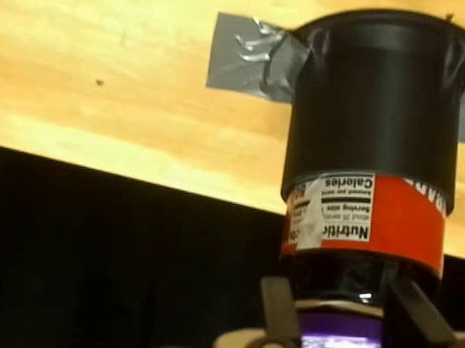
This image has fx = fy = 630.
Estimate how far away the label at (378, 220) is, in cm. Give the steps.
Real span: about 6.7 cm
Edge pixels: (287, 208), (444, 230)
Span in the image = sqrt((444 - 287)^2 + (230 - 208)^2) = 159 px
Depth = focal length * real span / span in the image = 630 * 6.7 / 159 = 26.5 cm
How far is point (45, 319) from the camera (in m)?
0.652
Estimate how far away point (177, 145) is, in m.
0.431
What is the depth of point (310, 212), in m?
0.268
